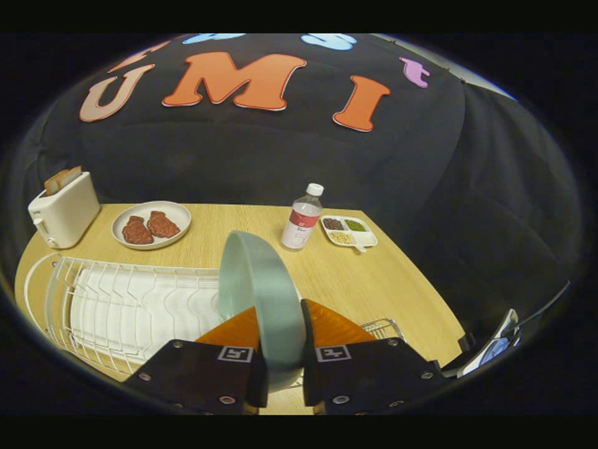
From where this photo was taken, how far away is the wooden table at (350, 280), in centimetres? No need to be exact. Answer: 41 cm.
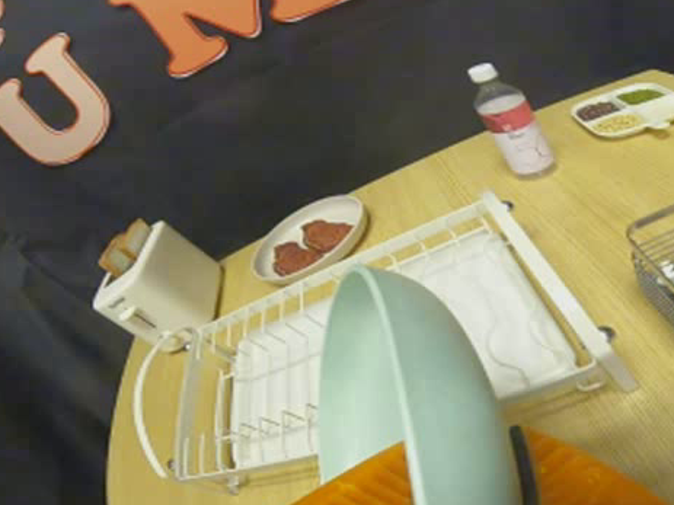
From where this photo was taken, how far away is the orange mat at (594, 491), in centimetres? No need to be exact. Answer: 8 cm.
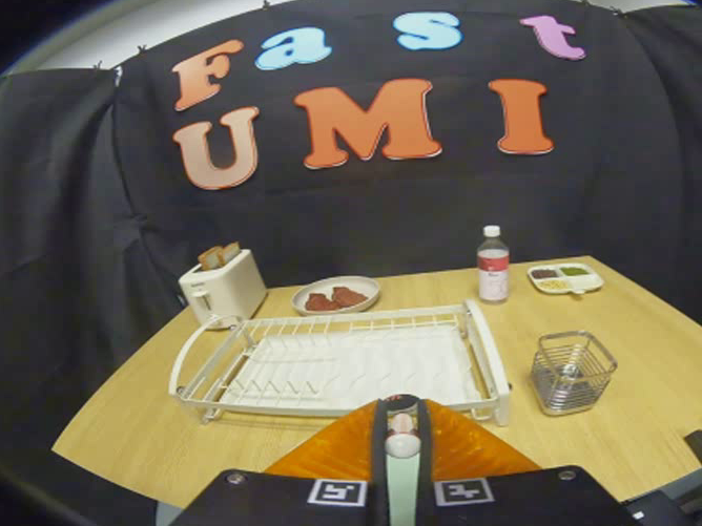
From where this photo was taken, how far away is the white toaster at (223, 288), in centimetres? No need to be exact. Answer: 64 cm.
